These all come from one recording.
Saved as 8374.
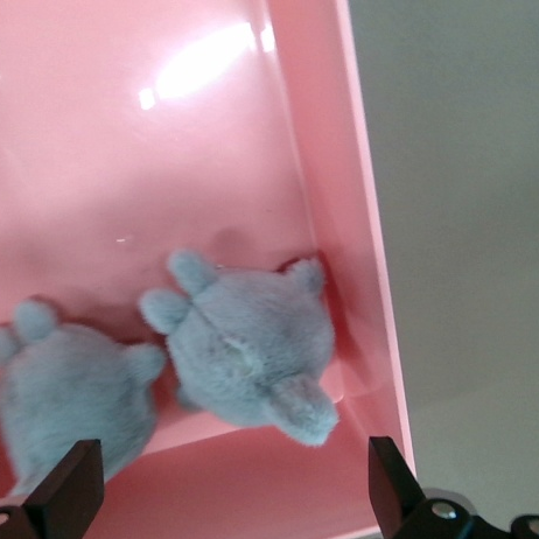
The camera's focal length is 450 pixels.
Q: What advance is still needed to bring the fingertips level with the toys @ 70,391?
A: 7.2 centimeters
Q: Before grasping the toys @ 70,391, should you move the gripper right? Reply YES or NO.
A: NO
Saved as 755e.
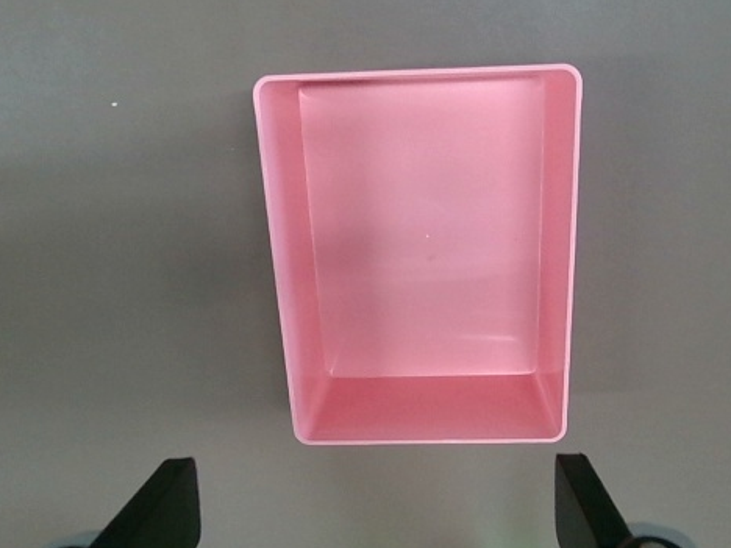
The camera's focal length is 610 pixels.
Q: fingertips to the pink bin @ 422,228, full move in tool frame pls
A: Right 1.9 centimeters; up 2.8 centimeters; forward 41.9 centimeters
